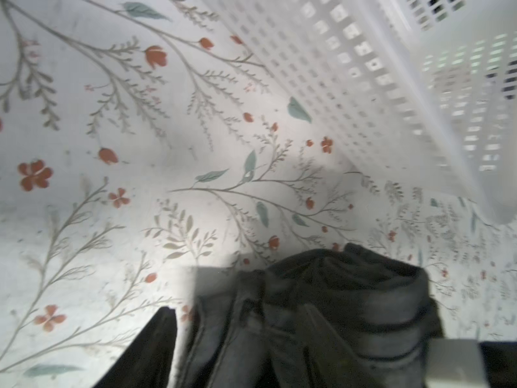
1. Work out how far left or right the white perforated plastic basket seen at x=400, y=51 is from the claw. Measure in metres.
0.081 metres right or so.
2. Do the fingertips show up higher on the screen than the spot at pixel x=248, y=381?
Yes.
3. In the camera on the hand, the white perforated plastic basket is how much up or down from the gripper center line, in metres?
Go 0.098 metres up.
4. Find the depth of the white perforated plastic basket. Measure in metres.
That's 0.104 metres.
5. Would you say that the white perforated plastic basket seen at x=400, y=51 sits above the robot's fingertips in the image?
Yes.
